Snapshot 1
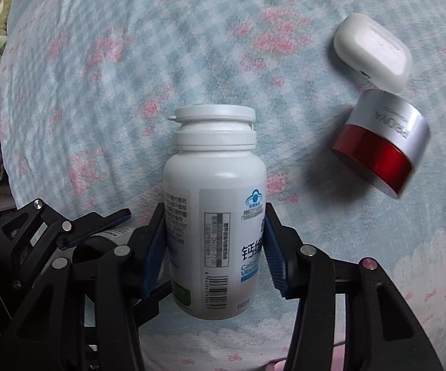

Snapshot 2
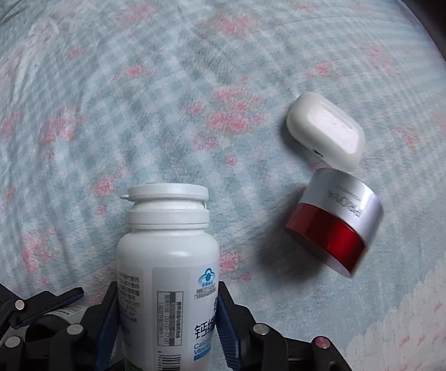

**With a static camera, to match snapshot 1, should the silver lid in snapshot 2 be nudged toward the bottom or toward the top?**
toward the top

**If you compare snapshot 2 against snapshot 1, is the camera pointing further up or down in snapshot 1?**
down

